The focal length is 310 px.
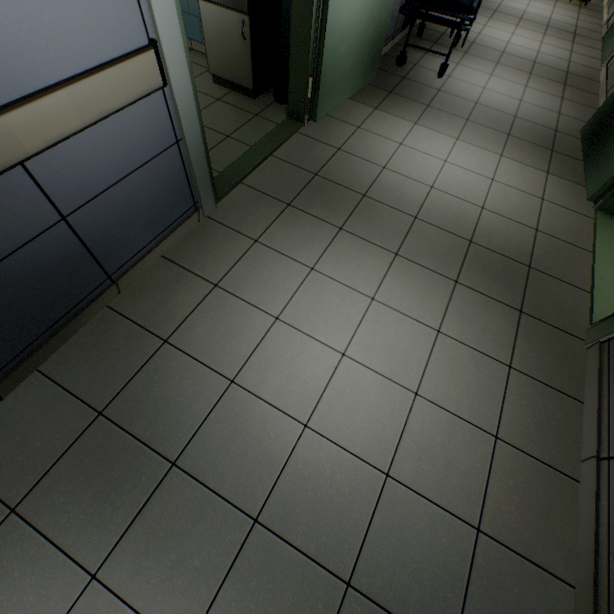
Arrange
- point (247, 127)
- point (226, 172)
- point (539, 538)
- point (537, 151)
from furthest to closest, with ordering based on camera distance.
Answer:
point (537, 151), point (247, 127), point (226, 172), point (539, 538)

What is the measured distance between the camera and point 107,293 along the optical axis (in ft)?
6.42

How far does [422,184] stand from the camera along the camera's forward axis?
9.71 feet

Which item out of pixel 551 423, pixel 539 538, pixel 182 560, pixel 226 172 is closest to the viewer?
pixel 182 560

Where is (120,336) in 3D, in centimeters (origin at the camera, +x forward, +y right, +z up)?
(190, -116, -18)

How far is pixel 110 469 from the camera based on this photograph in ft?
5.05

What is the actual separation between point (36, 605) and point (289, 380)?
4.63 ft

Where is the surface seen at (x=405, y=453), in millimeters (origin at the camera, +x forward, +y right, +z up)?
(1706, 546, -813)

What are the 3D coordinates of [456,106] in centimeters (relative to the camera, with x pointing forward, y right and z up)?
(384, 187, 252)

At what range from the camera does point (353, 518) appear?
1.53m

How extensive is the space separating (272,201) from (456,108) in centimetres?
289

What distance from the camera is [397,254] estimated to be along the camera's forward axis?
2463mm

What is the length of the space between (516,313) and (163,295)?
2532 millimetres

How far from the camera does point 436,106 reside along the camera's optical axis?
378 cm

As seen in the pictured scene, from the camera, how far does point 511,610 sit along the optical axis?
140cm

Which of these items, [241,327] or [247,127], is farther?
[247,127]

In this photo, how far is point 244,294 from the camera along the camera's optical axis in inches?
84.3

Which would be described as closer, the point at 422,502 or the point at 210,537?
the point at 210,537

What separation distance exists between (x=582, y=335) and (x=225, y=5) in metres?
4.13

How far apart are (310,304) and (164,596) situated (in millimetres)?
1637

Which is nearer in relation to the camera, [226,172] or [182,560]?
[182,560]

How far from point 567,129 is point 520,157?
1.12m

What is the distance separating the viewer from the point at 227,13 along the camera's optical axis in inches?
115
